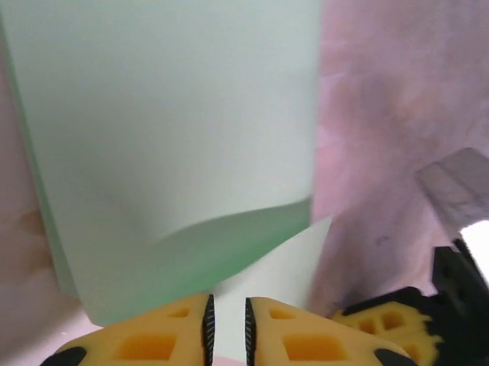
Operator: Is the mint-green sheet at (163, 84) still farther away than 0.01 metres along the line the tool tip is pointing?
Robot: Yes
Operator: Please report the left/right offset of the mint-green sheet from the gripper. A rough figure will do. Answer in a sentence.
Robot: With respect to the gripper tips, the lateral displacement of the mint-green sheet is 0.02 metres to the left.
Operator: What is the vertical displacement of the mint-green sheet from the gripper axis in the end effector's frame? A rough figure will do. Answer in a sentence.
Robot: Seen from the wrist camera, the mint-green sheet sits off the gripper axis vertically, at 0.05 metres up.
